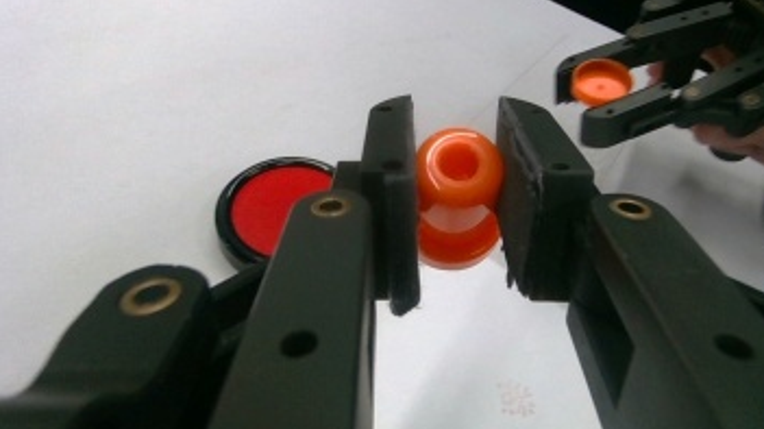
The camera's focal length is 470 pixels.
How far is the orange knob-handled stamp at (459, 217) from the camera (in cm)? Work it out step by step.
True size: about 3.1 cm
Edges: (459, 129), (459, 268)
Size in the image = 268 - 129 = 139 px
Distance = focal length * true size / size in the image = 470 * 3.1 / 139 = 10.5 cm
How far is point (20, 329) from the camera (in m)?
0.17
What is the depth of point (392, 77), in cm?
32.9
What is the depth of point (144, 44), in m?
0.29
